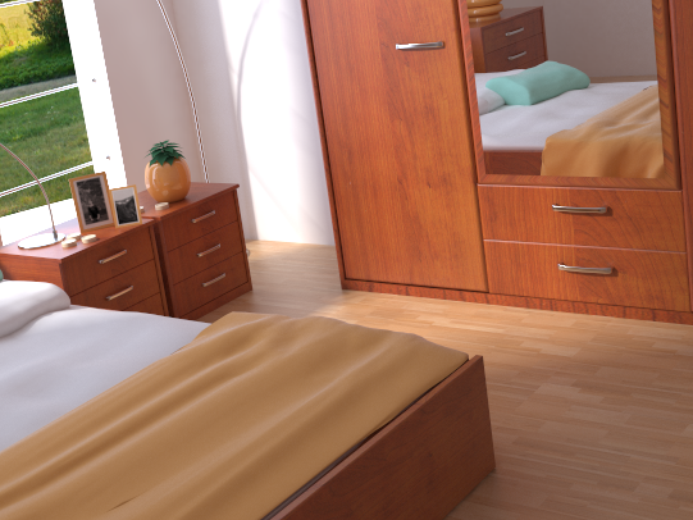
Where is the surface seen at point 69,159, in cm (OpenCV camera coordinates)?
(-162, -59, 655)

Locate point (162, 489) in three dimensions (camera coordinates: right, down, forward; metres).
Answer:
(-0.36, 0.45, 2.26)

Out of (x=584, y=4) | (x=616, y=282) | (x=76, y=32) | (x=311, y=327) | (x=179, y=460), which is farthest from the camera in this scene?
(x=76, y=32)

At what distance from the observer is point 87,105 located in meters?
4.77

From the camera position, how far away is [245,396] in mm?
2617

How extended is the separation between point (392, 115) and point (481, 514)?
5.43 ft

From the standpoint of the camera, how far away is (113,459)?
7.82 feet

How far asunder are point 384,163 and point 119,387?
1.57 m

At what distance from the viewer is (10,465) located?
2.42 m

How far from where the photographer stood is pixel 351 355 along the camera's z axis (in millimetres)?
2802

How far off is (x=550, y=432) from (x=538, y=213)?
0.94 metres

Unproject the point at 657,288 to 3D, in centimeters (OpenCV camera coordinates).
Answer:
(96, 9, 358)

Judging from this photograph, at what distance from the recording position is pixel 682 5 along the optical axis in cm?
324

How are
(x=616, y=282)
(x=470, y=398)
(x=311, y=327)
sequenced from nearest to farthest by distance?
1. (x=470, y=398)
2. (x=311, y=327)
3. (x=616, y=282)

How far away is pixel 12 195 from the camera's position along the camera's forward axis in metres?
6.39

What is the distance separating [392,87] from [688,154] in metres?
1.02

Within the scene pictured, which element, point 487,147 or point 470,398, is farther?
point 487,147

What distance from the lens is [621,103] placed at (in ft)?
11.3

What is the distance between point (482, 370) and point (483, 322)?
3.39ft

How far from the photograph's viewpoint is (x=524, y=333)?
366cm

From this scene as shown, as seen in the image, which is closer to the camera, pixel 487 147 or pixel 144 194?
pixel 487 147

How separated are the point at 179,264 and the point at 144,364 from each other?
1.18 m

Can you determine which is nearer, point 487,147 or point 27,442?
point 27,442
